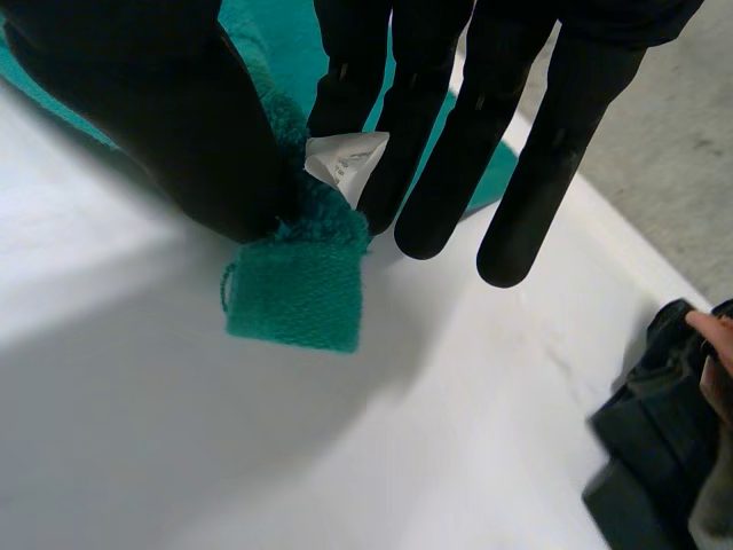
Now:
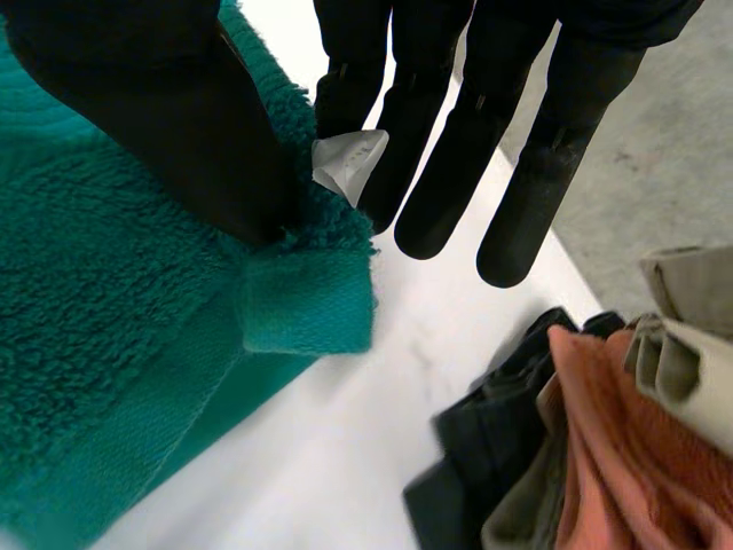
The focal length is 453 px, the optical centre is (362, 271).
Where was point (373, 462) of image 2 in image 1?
[546, 465]
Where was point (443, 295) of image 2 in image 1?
[560, 299]
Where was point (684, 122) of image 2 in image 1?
out of view
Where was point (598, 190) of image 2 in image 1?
[680, 182]
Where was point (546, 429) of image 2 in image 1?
[718, 414]
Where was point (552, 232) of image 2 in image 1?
[637, 233]
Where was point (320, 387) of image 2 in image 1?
[478, 393]
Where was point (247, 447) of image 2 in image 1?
[432, 453]
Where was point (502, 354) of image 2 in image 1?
[631, 354]
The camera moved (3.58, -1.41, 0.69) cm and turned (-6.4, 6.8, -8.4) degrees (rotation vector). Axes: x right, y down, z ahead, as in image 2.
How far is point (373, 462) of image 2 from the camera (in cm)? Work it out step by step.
Match in image 1: (546, 465)
Lens distortion: small
With the camera's turn undone = (546, 465) rotated by (6.4, -6.8, 8.4) degrees = (456, 421)
Shift in x = 456 − 373 = 83 px
Pixels from centre = 456 − 362 = 94 px
Depth = (focal length × move right − pixels from centre × move ahead) ÷ shift = (453 × 3.58 − 94 × 0.69) ÷ 83 = (1621.74 − 64.86) ÷ 83 = 1556.88 ÷ 83 = 18.8 cm
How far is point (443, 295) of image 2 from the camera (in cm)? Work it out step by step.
Match in image 1: (560, 299)
Lens distortion: small
With the camera's turn undone = (560, 299) rotated by (6.4, -6.8, 8.4) degrees = (496, 272)
Shift in x = 496 − 443 = 53 px
Pixels from centre = 496 − 362 = 134 px
Depth = (focal length × move right − pixels from centre × move ahead) ÷ shift = (453 × 3.58 − 134 × 0.69) ÷ 53 = (1621.74 − 92.46) ÷ 53 = 1529.28 ÷ 53 = 28.9 cm
